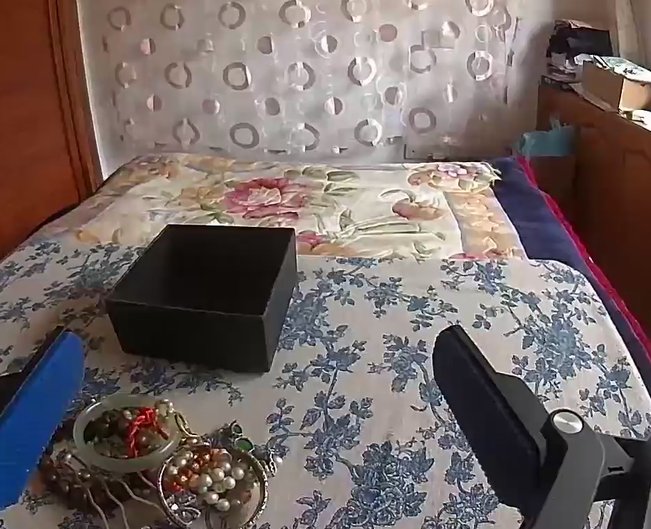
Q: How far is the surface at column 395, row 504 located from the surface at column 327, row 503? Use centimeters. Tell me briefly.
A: Around 3.9 cm.
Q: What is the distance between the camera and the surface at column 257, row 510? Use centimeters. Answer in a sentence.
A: Its depth is about 21.2 cm.
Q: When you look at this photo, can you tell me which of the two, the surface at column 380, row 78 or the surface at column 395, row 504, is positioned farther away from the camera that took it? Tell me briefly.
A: The surface at column 380, row 78, by depth.
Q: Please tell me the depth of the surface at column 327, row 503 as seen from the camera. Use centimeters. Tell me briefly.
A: Somewhere near 22.4 cm.
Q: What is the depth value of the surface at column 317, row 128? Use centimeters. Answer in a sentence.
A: It's roughly 215.6 cm from the lens.
